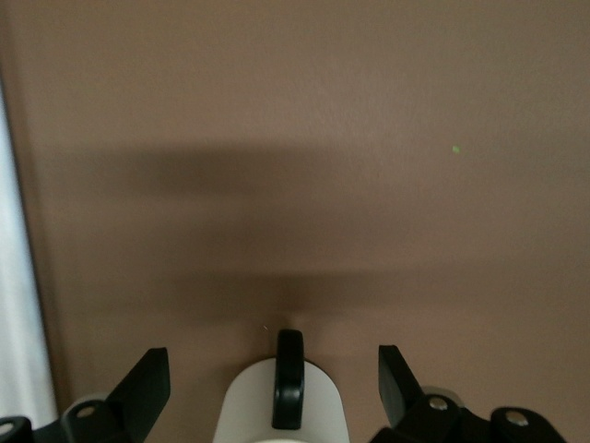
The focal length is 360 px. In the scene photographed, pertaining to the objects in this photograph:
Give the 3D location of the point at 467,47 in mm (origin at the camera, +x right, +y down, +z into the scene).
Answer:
(106, -109, 220)

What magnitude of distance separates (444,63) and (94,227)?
254 mm

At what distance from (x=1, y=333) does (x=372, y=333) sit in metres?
0.270

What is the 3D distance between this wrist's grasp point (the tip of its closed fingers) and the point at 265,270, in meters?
0.090

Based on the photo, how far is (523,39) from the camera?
21.9 centimetres

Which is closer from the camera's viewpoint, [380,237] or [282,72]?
[282,72]

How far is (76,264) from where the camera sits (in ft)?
0.812

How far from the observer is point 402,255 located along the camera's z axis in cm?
24.8

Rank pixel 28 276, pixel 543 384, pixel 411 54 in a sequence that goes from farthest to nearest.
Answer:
pixel 543 384 > pixel 28 276 > pixel 411 54

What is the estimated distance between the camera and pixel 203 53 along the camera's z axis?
0.720 feet

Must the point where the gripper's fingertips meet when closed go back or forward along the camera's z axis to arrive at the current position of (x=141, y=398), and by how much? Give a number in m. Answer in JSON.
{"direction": "back", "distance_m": 0.041}

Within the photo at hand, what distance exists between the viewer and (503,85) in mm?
225

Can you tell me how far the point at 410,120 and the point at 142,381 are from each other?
0.205 metres

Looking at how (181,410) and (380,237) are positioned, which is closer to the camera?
(380,237)

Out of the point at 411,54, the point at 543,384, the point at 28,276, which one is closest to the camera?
the point at 411,54

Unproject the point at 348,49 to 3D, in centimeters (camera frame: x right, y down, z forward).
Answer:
(3.1, -10.7, 22.0)

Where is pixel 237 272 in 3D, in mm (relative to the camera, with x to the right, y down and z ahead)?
(-42, 35, 250)

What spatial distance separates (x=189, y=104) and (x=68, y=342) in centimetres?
19.4

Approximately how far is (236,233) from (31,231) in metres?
0.141

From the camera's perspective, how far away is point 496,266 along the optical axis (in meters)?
0.250

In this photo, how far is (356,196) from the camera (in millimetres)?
239

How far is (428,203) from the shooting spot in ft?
0.788

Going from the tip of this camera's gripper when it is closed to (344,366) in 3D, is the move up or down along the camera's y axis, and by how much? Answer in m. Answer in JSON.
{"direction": "down", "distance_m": 0.048}

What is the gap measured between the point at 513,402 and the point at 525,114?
0.214 meters

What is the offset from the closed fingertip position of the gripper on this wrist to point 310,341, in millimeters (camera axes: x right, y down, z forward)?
(20, 27, 97)

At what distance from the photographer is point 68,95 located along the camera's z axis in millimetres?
224
